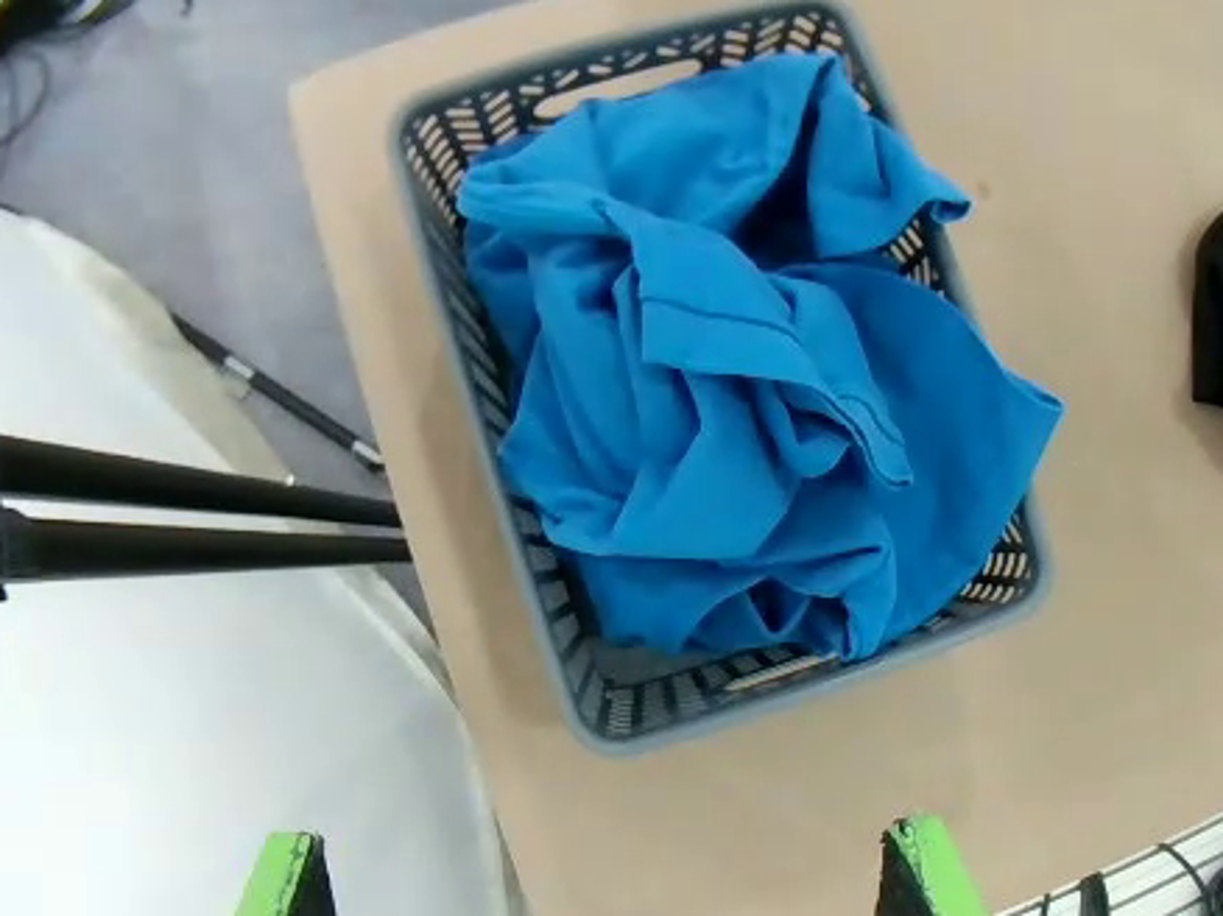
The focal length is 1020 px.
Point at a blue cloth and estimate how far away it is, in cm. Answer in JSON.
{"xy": [769, 439], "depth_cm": 38.4}
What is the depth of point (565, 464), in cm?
42.1
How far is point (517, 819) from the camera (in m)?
0.543
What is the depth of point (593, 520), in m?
0.398
